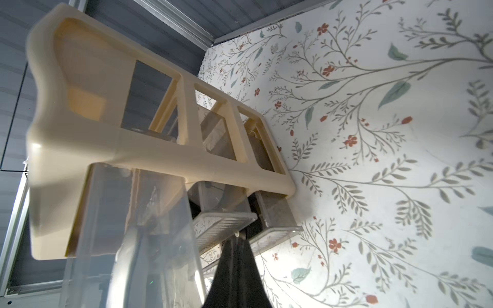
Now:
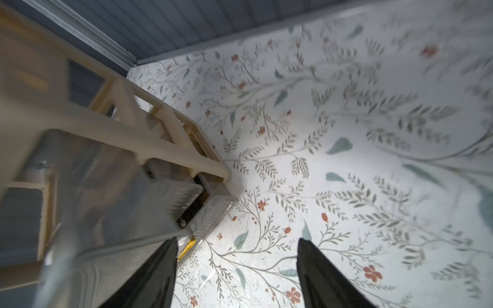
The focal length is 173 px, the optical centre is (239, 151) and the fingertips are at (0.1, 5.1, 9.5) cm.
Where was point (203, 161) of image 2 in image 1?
[263, 177]
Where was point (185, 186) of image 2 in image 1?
[234, 217]
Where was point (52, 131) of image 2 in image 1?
[96, 164]
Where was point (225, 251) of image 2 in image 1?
[279, 277]
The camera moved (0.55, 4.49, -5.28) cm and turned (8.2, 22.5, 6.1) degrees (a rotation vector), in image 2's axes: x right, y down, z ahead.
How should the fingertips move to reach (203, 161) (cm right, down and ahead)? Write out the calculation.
Same point in image 1: (263, 177)
Lens distortion: small
Corrected for the turn = (263, 177) rotated by (-8.2, -22.5, -6.1) degrees = (198, 205)
Shift in y = 205 - 161 = 44 px
Pixels from centre = 205 - 151 = 54 px
Depth = (focal length · move down - pixels from centre · move ahead) / shift = (173 · 4.49 - 54 · (-5.28)) / 44 = (776.77 - (-285.12)) / 44 = 1061.89 / 44 = 24.1 cm
Right of the camera = (x - centre x) · depth / focal length = (203 - 239) · 24.1 / 173 = -5.0 cm
Down from the camera = (y - centre y) · depth / focal length = (161 - 151) · 24.1 / 173 = 1.4 cm
Offset = (right, down, depth) - fingertips = (-5.0, 1.4, 24.1) - (0.1, 5.1, 9.5) = (-5.1, -3.7, 14.6) cm
Is that point where the fingertips would close? no
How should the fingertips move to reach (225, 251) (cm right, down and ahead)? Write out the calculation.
Same point in image 1: (279, 277)
Lens distortion: small
Corrected for the turn = (279, 277) rotated by (-8.2, -22.5, -6.1) degrees = (227, 313)
Shift in y = 313 - 251 = 62 px
Pixels from centre = 313 - 151 = 162 px
Depth = (focal length · move down - pixels from centre · move ahead) / shift = (173 · 4.49 - 162 · (-5.28)) / 62 = (776.77 - (-855.36)) / 62 = 1632.13 / 62 = 26.3 cm
Right of the camera ≈ -2.1 cm
Down from the camera ≈ 14.3 cm
Offset = (right, down, depth) - fingertips = (-2.1, 14.3, 26.3) - (0.1, 5.1, 9.5) = (-2.2, 9.2, 16.8) cm
Is that point where the fingertips would close? no
